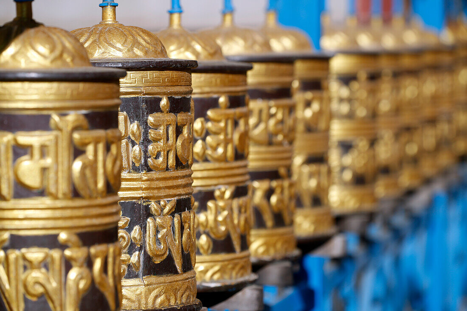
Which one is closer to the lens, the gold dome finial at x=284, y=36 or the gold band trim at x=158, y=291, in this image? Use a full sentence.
Comparing how far the gold dome finial at x=284, y=36 and the gold band trim at x=158, y=291 are from the camera, the nearer is the gold band trim.

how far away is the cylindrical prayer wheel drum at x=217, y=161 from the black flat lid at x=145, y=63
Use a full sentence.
The segment joining the black flat lid at x=145, y=63 and the cylindrical prayer wheel drum at x=217, y=161 has a length of 0.33 m.

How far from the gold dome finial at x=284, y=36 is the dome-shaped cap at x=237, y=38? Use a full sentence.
The dome-shaped cap at x=237, y=38 and the gold dome finial at x=284, y=36 sit about 0.26 m from each other.

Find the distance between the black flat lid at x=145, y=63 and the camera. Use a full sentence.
In camera coordinates, the black flat lid at x=145, y=63 has a depth of 1.98 m.

